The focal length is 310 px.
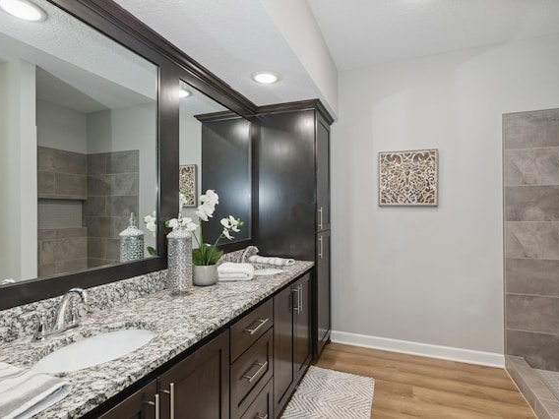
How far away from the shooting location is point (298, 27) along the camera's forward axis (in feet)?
6.22

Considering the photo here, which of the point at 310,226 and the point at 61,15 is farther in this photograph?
the point at 310,226

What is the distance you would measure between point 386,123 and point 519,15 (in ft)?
3.80

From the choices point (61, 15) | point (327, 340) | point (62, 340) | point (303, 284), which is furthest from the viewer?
point (327, 340)

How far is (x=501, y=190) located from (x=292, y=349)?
6.90ft

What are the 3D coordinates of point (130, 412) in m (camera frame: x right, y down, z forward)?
(-0.39, 0.53, 0.83)

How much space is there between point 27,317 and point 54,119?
0.74 m

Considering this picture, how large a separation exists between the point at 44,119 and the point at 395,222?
2.57 metres

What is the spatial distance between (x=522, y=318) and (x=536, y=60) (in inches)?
81.8

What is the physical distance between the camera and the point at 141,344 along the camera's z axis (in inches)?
46.0

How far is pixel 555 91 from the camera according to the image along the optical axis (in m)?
2.40

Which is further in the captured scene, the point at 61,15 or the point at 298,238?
the point at 298,238

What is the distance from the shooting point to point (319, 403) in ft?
6.86

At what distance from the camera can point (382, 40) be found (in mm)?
2536

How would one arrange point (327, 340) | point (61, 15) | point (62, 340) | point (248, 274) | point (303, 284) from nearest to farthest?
1. point (62, 340)
2. point (61, 15)
3. point (248, 274)
4. point (303, 284)
5. point (327, 340)

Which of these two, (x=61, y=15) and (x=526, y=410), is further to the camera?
(x=526, y=410)

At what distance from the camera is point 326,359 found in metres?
2.71

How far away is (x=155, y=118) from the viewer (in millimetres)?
1715

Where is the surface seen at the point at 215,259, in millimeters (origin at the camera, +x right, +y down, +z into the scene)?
(-377, 292, 1853)

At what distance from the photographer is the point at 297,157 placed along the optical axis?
8.72 feet

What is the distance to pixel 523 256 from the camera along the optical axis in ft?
8.10

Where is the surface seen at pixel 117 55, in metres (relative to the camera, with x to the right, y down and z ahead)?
(-0.77, -0.73, 1.51)

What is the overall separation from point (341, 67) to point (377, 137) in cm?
77
